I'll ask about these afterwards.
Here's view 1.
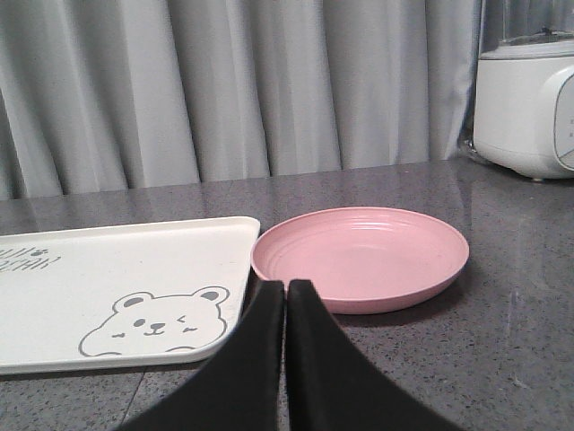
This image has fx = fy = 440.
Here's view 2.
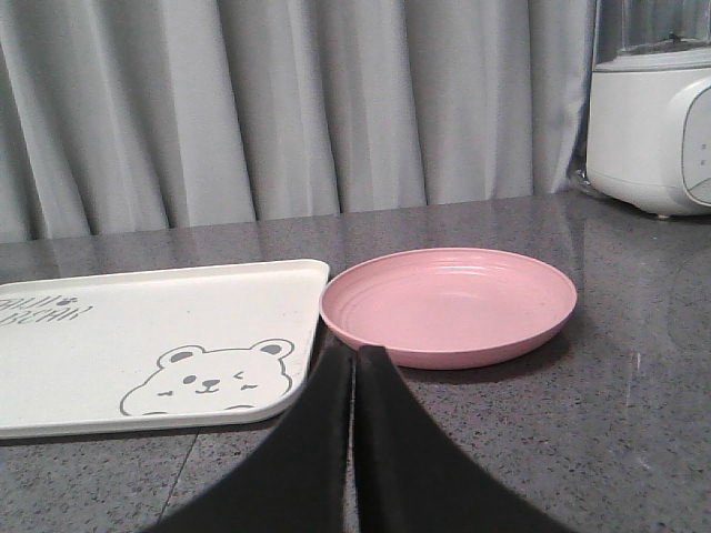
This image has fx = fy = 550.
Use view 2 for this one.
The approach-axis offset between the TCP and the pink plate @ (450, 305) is 307 millimetres.
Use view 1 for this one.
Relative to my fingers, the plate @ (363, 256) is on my right.
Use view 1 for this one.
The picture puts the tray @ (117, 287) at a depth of 436 millimetres.
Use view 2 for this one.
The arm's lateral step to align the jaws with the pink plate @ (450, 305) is 82 millimetres to the right.
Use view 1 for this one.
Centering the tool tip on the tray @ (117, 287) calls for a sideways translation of 162 millimetres to the left.
